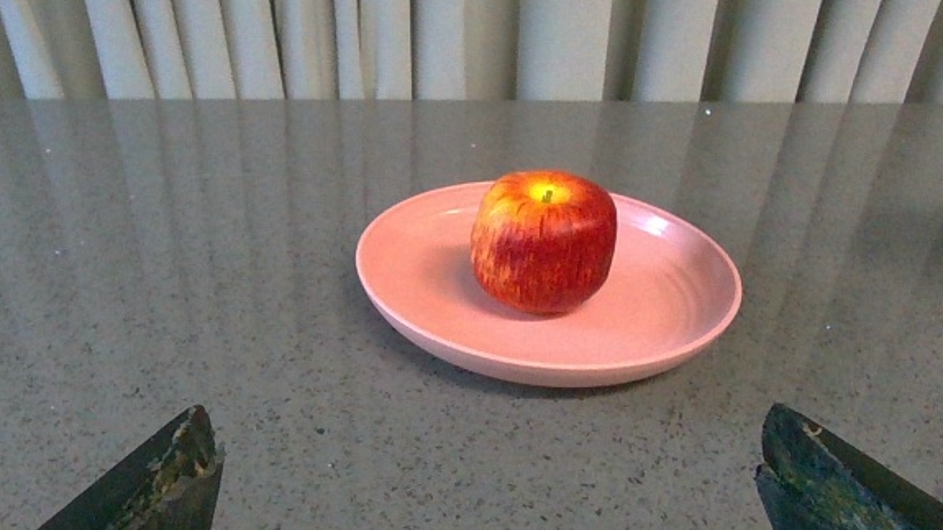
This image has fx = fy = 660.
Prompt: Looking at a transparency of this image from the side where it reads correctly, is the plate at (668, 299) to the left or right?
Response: right

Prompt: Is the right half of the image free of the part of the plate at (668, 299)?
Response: no

